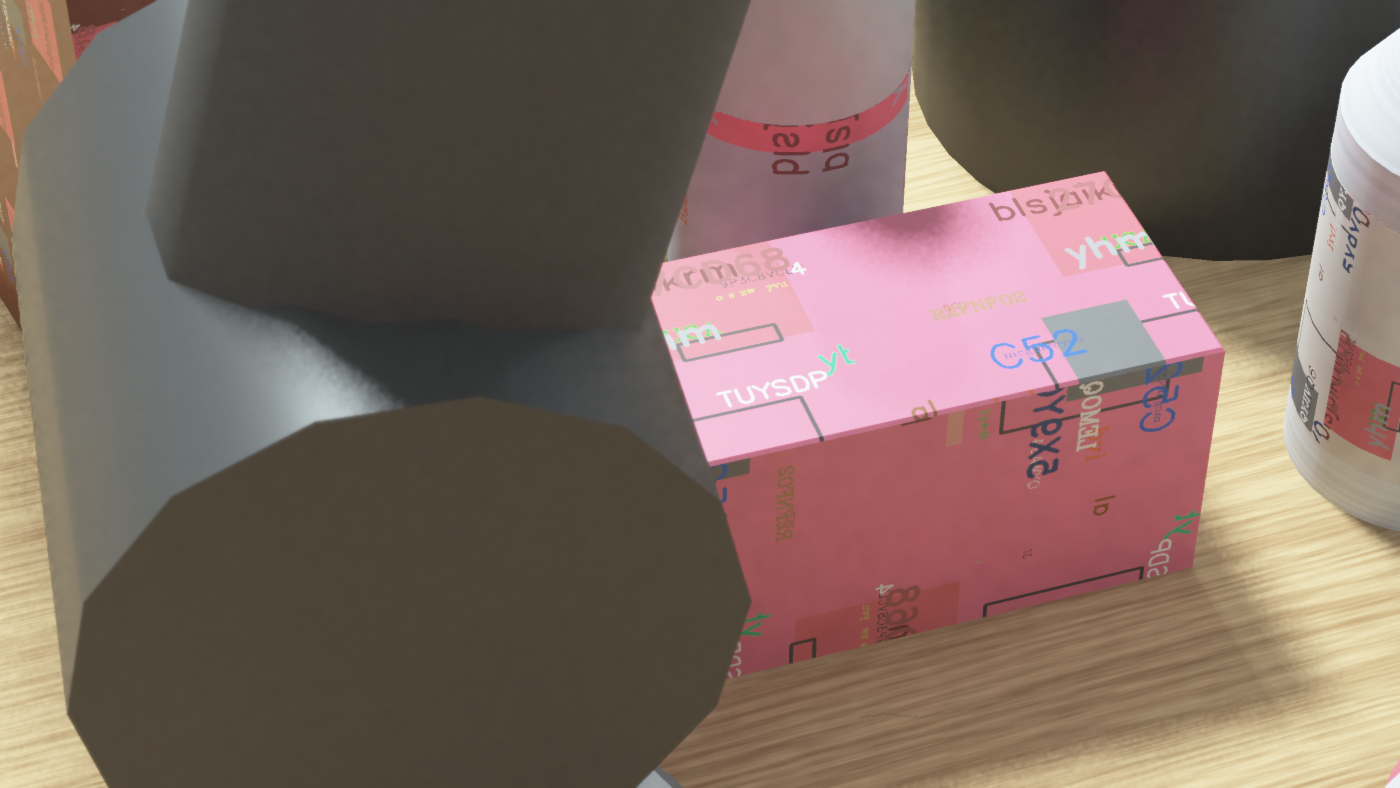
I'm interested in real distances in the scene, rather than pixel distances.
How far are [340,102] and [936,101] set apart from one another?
0.442m

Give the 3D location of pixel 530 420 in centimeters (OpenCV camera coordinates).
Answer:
(-2.5, 0.4, 46.1)

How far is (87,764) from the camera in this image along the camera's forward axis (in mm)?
711

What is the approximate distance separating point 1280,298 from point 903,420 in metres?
0.179

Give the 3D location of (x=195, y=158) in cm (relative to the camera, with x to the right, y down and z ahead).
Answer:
(-7.6, -3.5, 47.2)

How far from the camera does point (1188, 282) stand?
83.5 centimetres

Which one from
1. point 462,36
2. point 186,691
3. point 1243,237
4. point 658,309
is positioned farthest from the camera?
point 1243,237

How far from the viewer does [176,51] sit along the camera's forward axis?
1.721ft

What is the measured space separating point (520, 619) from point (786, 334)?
233mm

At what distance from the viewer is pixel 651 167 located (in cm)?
46.6

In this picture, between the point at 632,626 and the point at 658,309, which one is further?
the point at 658,309

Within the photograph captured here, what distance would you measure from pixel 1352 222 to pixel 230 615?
0.341 metres

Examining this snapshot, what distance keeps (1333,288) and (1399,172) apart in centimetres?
4.5

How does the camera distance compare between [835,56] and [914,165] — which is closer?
[835,56]

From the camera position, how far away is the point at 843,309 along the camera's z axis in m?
0.718

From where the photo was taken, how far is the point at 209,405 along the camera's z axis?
0.464 m

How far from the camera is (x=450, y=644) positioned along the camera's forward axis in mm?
489

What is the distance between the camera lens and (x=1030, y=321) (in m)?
0.715

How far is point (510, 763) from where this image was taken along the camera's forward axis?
511 millimetres

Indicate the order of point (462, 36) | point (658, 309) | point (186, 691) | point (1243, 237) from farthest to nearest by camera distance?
point (1243, 237)
point (658, 309)
point (186, 691)
point (462, 36)

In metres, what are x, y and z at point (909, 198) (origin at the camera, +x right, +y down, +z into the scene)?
(0.057, -0.054, 0.861)

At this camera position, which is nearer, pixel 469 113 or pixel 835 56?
pixel 469 113

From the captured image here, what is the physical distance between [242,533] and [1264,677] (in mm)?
336
